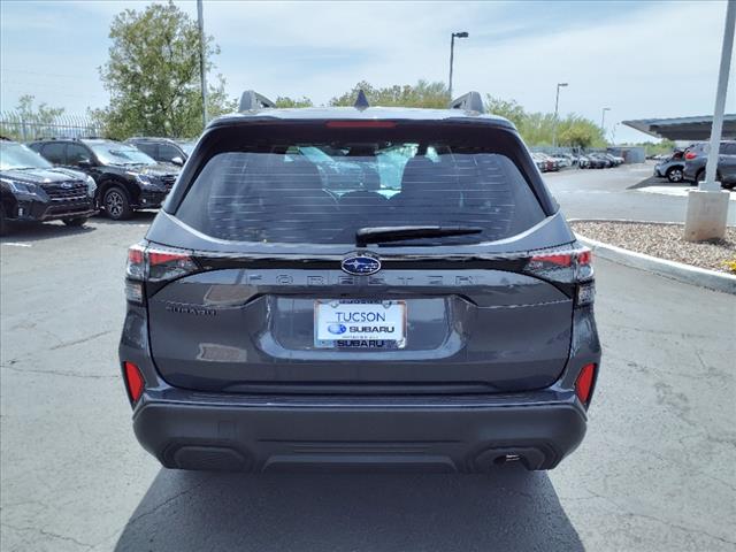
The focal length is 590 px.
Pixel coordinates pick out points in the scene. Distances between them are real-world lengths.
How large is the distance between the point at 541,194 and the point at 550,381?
0.77m

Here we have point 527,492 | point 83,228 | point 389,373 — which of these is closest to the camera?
point 389,373

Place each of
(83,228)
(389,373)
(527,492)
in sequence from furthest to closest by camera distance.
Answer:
(83,228)
(527,492)
(389,373)

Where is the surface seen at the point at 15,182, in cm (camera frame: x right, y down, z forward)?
(-664, -177, 1121)

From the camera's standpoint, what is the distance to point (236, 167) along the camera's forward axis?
8.33ft

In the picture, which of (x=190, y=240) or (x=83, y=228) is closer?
(x=190, y=240)

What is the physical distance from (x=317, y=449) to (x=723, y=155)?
25264mm

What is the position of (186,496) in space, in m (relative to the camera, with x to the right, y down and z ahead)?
(-0.92, 1.12, 3.02)

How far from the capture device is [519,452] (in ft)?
7.70

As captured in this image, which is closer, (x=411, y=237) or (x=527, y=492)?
(x=411, y=237)

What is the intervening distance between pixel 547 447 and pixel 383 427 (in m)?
0.67

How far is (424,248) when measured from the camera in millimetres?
2271

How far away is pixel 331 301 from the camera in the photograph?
7.41ft

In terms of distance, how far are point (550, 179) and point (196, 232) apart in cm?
3571

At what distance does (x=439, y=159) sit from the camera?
258 centimetres

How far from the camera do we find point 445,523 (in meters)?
2.79

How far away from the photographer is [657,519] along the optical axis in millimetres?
2844

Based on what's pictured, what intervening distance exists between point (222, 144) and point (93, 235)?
10240 mm

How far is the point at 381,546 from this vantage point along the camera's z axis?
8.63 ft

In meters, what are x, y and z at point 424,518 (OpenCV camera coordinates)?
(0.27, 1.15, 2.84)

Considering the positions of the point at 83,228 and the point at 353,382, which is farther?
the point at 83,228

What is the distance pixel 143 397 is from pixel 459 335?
1.27m

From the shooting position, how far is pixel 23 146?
1272 cm
